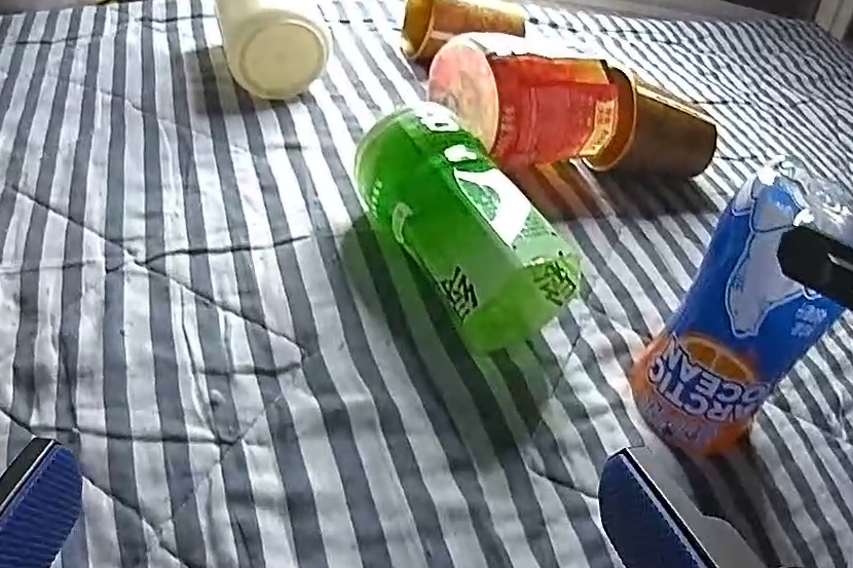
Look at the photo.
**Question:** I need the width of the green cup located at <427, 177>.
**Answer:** 5.7 cm

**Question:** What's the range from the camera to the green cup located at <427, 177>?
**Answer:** 29.1 cm

